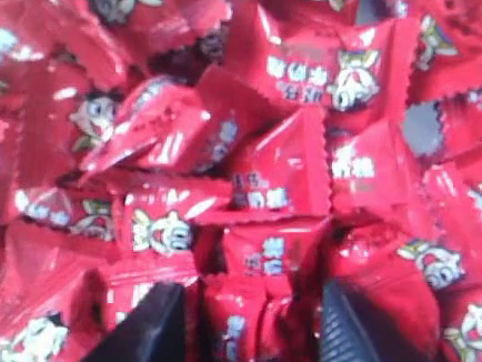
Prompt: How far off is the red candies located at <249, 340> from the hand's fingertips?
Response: Looks like 0.3 in.

